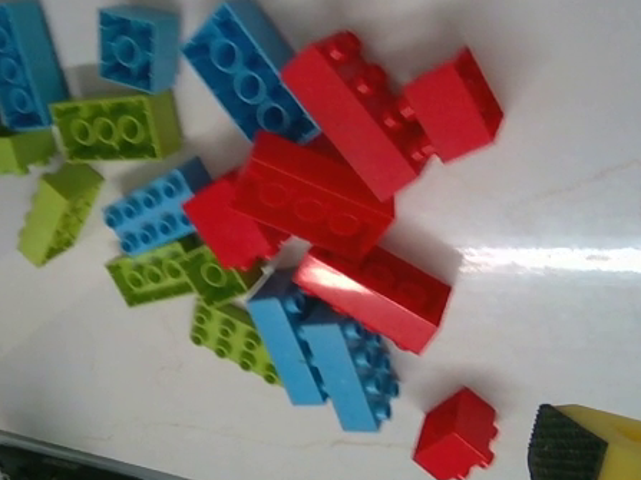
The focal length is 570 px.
Which way, right or left in the camera view, would the blue brick seen at column 238, row 53 need to slide to close the horizontal gap with the red lego seen at column 343, row 90?

Right.

Viewing this image upside down (turned, not mirrored), which side of the red lego seen at column 343, row 90 is the blue brick seen at column 238, row 53 on, right or left?

Right.

